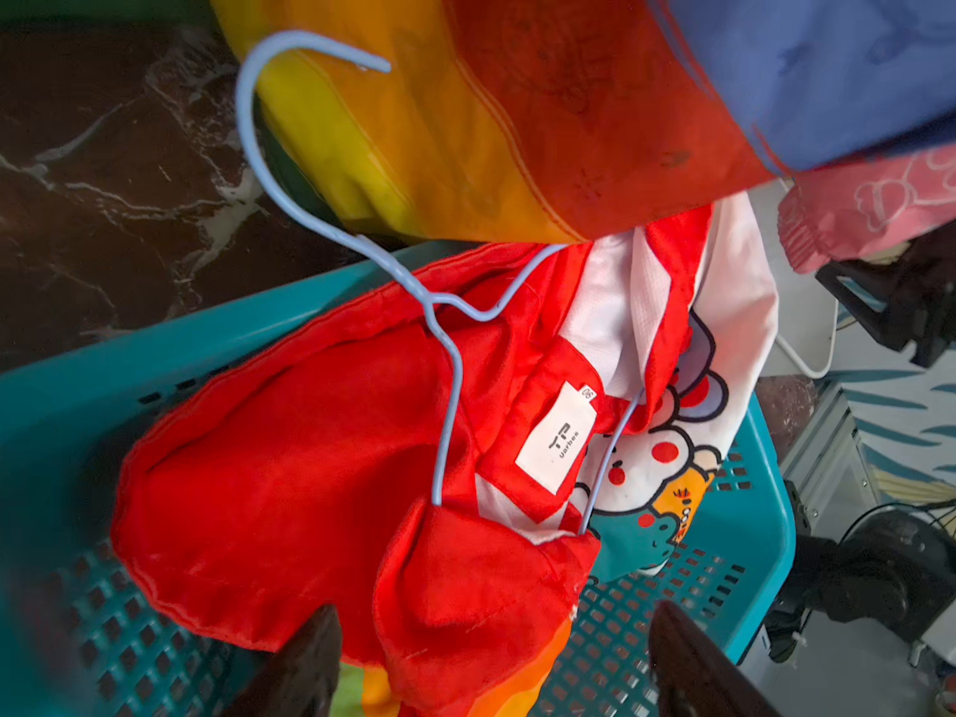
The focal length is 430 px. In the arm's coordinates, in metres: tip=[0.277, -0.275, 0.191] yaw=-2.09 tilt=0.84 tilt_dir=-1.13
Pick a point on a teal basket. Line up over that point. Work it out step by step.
Teal basket: pixel (80, 676)
Spot straight below the gripper: (387, 559)
Gap right in the image ≈ -0.082 m
Gap up in the image ≈ -0.022 m
Image right, in the arm's axes = (cos(yaw), sin(yaw)) = (cos(-2.09), sin(-2.09)) = (-0.496, -0.868)
Image up, in the arm's axes = (-sin(yaw), cos(yaw)) = (0.868, -0.496)
Move = gap right × image right + gap up × image up = -0.082 × (-0.496, -0.868) + (-0.022) × (0.868, -0.496) = (0.022, 0.082) m
New position = tip + move = (0.277, -0.275) + (0.022, 0.082) = (0.299, -0.193) m
Distance to move = √(0.022² + 0.082²) = 0.085 m
Lined up before the move (within 0.02 m)? 0.085 ≥ 0.02, so no
